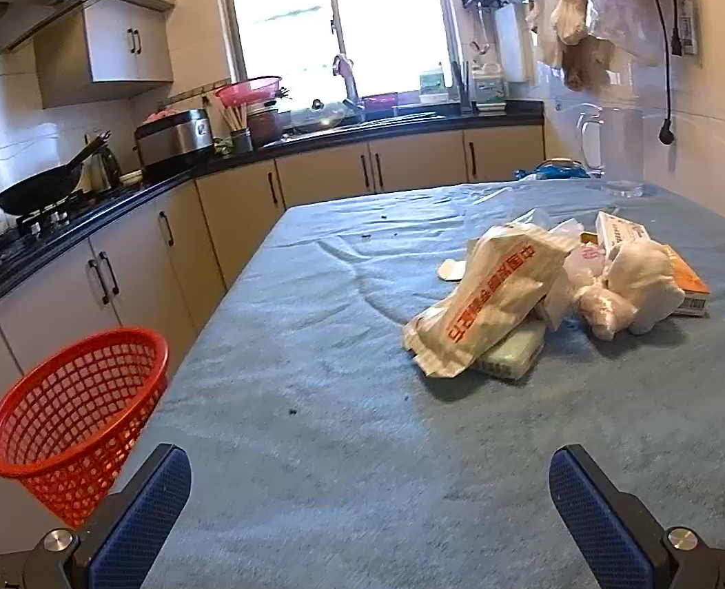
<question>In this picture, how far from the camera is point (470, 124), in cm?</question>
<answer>151.6</answer>
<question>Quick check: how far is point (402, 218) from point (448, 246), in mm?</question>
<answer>138</answer>
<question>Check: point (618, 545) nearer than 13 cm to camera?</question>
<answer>yes</answer>
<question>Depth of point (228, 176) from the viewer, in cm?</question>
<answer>162.1</answer>
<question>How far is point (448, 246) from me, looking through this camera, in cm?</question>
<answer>47.3</answer>
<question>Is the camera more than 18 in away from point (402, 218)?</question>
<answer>yes</answer>
